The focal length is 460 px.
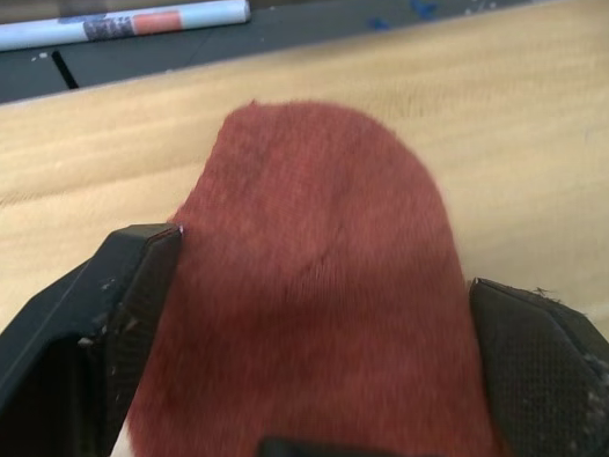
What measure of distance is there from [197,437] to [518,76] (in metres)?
0.154

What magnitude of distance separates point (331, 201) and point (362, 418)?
0.050 metres

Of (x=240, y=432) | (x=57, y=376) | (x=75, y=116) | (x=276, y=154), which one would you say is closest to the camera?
(x=57, y=376)

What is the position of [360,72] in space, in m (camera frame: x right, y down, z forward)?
(0.020, -0.055, 0.164)

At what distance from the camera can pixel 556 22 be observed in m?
0.176

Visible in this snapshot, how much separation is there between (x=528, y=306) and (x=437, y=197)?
48 millimetres

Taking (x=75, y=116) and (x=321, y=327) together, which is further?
(x=75, y=116)

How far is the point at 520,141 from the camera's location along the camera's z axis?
5.78 inches

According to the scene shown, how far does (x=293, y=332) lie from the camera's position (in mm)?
96

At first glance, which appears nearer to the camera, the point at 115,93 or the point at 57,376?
the point at 57,376

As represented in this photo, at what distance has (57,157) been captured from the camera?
6.15 inches

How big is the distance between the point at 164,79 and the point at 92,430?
0.137 metres

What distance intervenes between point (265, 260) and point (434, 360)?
0.041m

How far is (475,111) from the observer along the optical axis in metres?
0.155

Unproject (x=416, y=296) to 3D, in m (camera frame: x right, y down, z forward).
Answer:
(0.025, 0.015, 0.100)

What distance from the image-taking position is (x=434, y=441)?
85 millimetres

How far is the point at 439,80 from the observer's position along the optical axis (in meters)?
0.163

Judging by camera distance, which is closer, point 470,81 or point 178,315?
point 178,315

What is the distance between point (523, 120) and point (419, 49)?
0.047 meters

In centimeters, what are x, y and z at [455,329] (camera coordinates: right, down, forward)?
(3.2, 2.1, 9.6)

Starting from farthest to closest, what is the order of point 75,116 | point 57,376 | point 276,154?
point 75,116
point 276,154
point 57,376

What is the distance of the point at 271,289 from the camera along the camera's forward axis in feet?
0.325

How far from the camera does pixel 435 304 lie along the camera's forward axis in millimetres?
99
